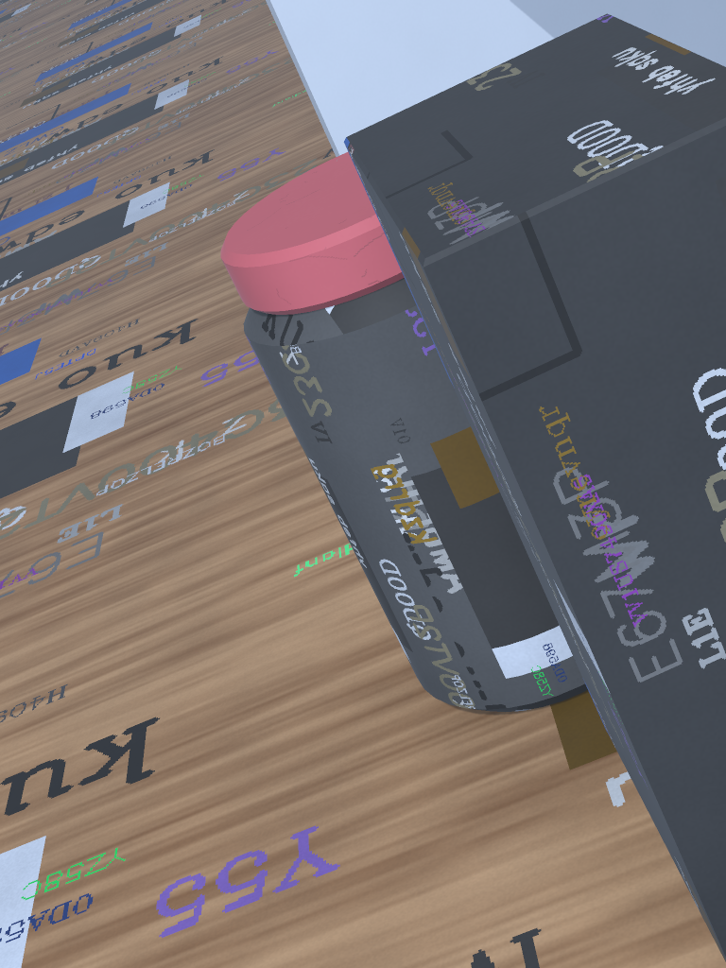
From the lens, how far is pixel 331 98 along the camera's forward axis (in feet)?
1.797

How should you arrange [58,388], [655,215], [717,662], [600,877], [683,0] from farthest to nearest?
[58,388] → [683,0] → [600,877] → [717,662] → [655,215]

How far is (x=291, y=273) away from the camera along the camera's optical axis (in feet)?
1.109

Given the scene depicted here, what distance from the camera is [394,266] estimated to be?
1.097ft

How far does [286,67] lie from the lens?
1230 mm

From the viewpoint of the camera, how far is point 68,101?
5.086 feet

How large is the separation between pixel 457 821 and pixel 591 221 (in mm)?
178

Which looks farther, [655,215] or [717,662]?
[717,662]

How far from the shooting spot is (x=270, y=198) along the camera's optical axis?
0.378 m

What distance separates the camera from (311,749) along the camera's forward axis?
16.28 inches

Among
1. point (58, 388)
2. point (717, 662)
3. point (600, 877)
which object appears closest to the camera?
point (717, 662)

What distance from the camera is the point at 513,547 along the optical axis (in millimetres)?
361

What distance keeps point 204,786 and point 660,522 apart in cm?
20.6

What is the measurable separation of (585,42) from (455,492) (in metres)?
0.104

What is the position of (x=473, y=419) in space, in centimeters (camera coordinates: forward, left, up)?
(30.2, -2.1, 1.2)

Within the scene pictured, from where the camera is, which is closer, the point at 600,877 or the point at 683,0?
the point at 600,877

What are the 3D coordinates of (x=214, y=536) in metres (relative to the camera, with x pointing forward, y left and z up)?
(0.551, 0.051, -0.018)

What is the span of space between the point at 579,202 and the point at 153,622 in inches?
12.41

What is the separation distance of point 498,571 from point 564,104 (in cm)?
12.9

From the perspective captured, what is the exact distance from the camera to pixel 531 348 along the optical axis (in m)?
0.233

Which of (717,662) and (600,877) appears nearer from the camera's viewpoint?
(717,662)

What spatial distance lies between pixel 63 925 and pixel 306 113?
29.79 inches

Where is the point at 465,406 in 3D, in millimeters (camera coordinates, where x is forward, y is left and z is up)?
(310, -20, 15)
